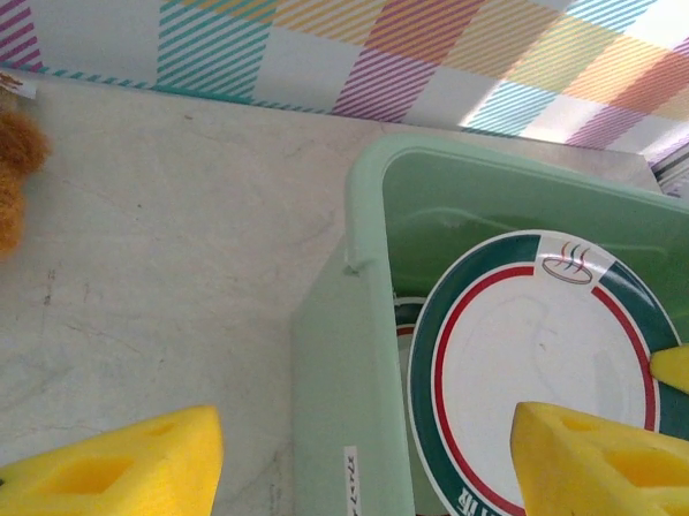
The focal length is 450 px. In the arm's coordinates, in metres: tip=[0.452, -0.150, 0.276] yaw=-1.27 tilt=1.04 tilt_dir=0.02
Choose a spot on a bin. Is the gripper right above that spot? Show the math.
Bin: pixel (426, 197)
Spot straight below the gripper: (200, 489)
Error right in the picture ≈ 0.080 m
Error up in the picture ≈ 0.143 m
Picture right, in the arm's axes = (cos(yaw), sin(yaw)) = (cos(-1.27), sin(-1.27)) = (0.296, -0.955)
Picture up, in the arm's axes = (-sin(yaw), cos(yaw)) = (0.955, 0.296)
Move = error right × picture right + error up × picture up = 0.080 × (0.296, -0.955) + 0.143 × (0.955, 0.296) = (0.160, -0.034) m
New position = tip + move = (0.452, -0.150) + (0.160, -0.034) = (0.612, -0.184) m
Length of the move = √(0.160² + (-0.034)²) = 0.164 m
Lined up (within 0.02 m)? 0.164 ≥ 0.02, so no
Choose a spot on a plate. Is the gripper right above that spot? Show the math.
Plate: pixel (538, 316)
Spot straight below the gripper: (200, 489)
Error right in the picture ≈ 0.156 m
Error up in the picture ≈ 0.086 m
Picture right, in the arm's axes = (cos(yaw), sin(yaw)) = (cos(-1.27), sin(-1.27)) = (0.296, -0.955)
Picture up, in the arm's axes = (-sin(yaw), cos(yaw)) = (0.955, 0.296)
Move = error right × picture right + error up × picture up = 0.156 × (0.296, -0.955) + 0.086 × (0.955, 0.296) = (0.128, -0.124) m
New position = tip + move = (0.452, -0.150) + (0.128, -0.124) = (0.580, -0.274) m
Length of the move = √(0.128² + (-0.124)²) = 0.178 m
Lined up (within 0.02 m)? 0.178 ≥ 0.02, so no
